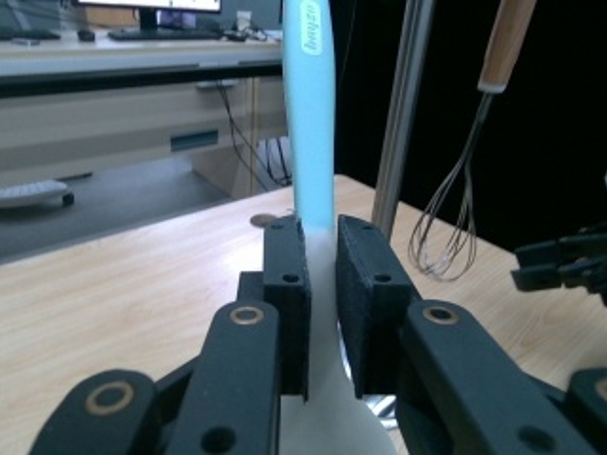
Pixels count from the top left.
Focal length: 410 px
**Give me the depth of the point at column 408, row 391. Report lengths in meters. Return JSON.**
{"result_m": 0.078}

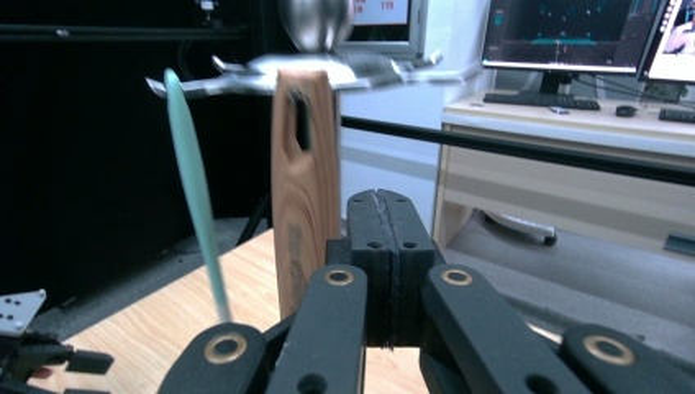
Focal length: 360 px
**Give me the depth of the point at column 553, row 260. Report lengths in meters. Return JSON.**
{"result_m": 1.715}

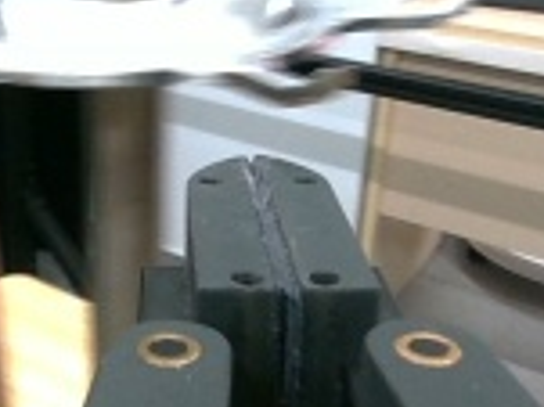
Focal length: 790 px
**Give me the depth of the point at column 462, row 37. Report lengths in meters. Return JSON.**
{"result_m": 1.402}

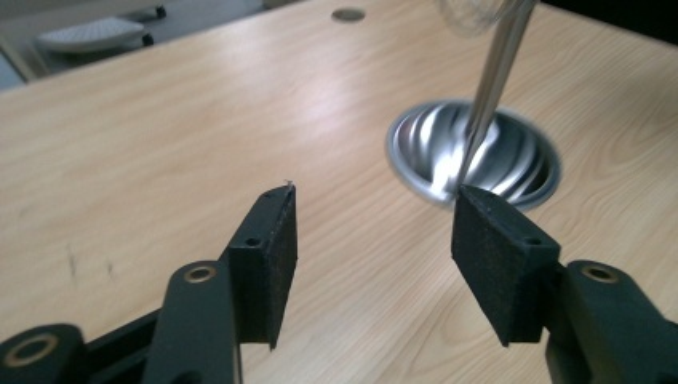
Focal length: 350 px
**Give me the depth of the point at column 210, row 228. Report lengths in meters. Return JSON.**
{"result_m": 0.254}

